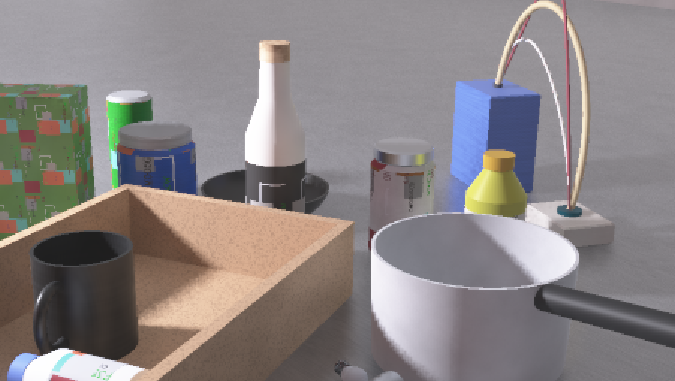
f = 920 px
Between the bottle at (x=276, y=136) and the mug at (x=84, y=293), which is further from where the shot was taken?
It would be the bottle.
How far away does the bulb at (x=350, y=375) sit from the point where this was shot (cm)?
70.9 centimeters.
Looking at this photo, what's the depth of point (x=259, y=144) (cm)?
89.2 centimeters from the camera.
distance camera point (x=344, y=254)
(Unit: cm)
I'd say 85.9 centimeters.
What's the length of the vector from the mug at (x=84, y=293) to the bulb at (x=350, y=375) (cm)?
21.9 centimeters
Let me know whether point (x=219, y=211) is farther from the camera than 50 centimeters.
Yes
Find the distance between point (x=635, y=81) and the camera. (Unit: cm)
191.4 centimeters or so.
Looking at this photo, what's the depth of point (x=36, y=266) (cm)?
The depth is 72.8 centimeters.
